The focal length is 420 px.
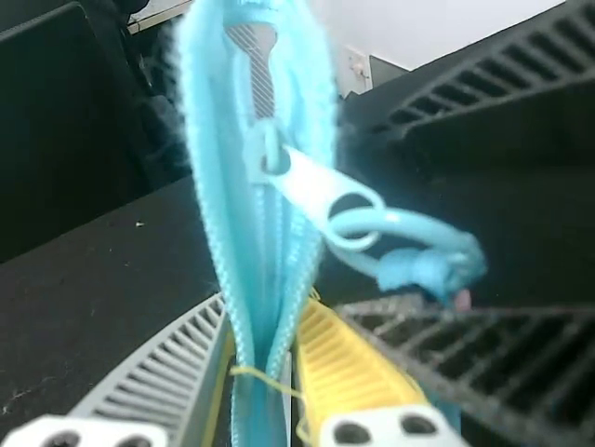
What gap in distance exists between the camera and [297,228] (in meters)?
0.107

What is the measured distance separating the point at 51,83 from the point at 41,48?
0.046 meters

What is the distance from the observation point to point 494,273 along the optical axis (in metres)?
0.289

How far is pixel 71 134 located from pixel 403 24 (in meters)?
0.889

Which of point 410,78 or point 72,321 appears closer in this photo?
point 72,321

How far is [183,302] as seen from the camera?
0.362 metres

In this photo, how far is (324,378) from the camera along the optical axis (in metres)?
0.092

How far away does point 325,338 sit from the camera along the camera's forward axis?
10.6cm

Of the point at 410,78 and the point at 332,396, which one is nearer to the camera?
the point at 332,396

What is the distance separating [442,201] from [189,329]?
295 millimetres

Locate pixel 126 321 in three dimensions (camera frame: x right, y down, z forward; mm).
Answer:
(-138, 89, 366)

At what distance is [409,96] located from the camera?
0.497 meters

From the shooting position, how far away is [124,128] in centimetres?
67.1

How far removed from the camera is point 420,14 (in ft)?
3.444

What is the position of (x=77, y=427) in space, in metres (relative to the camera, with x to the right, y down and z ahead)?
(-0.036, 0.036, 0.073)

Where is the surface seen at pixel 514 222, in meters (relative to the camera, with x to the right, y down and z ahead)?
(0.169, 0.003, 0.316)

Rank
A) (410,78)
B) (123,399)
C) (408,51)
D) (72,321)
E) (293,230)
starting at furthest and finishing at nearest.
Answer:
1. (408,51)
2. (410,78)
3. (72,321)
4. (293,230)
5. (123,399)

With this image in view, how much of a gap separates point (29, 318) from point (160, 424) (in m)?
0.411

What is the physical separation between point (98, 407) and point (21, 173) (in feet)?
2.217

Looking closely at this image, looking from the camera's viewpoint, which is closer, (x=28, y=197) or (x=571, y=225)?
(x=571, y=225)

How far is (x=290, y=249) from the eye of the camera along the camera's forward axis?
109 millimetres

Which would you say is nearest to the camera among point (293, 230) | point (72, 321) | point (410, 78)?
point (293, 230)

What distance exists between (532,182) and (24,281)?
1.670 feet
